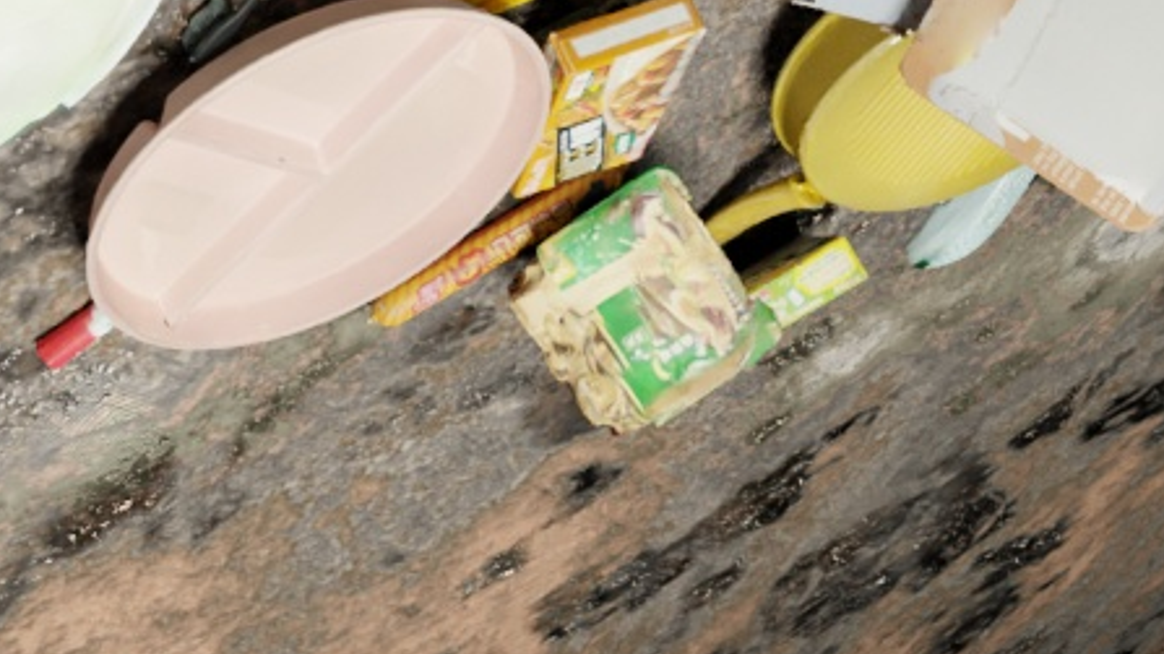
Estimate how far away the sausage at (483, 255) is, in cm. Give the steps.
Edge pixels: (379, 325), (627, 164)
Actual size: about 16.0 cm
Apparent size = sqrt((627 - 379)^2 + (325 - 164)^2) = 296 px
Focal length: about 2390 px
Depth = focal length * actual size / apparent size = 2390 * 16.0 / 296 = 129.2 cm
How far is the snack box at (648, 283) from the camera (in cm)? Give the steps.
Edge pixels: (574, 219), (696, 403)
Actual size: about 12.2 cm
Apparent size = sqrt((696 - 574)^2 + (403 - 219)^2) = 221 px
Depth = focal length * actual size / apparent size = 2390 * 12.2 / 221 = 131.9 cm
